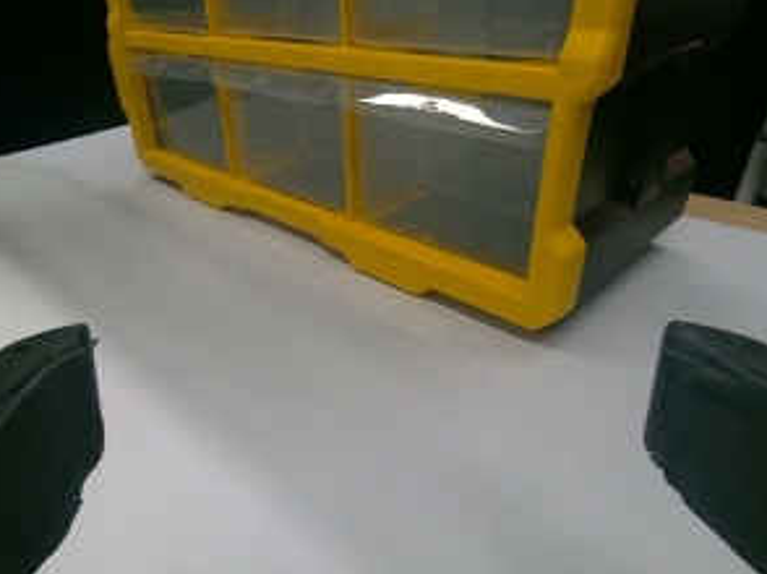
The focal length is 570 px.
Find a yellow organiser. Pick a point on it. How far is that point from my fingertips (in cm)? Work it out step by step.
Where the fingertips would meet: at (367, 338), depth ≈ 11.2 cm
Yellow organiser: at (447, 129), depth ≈ 25.2 cm
Forward = object depth − fingertip depth = 25.2 − 11.2 = 14.0 cm
Right of the fingertips ≈ 4.7 cm
Down from the fingertips ≈ -8.5 cm
Straight-line distance = √(forward² + right² + down²) = √(14.0² + 4.7² + (-8.5)²) = 17.0 cm
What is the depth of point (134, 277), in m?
0.344
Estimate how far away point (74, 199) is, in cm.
46.3
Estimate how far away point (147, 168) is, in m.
0.491
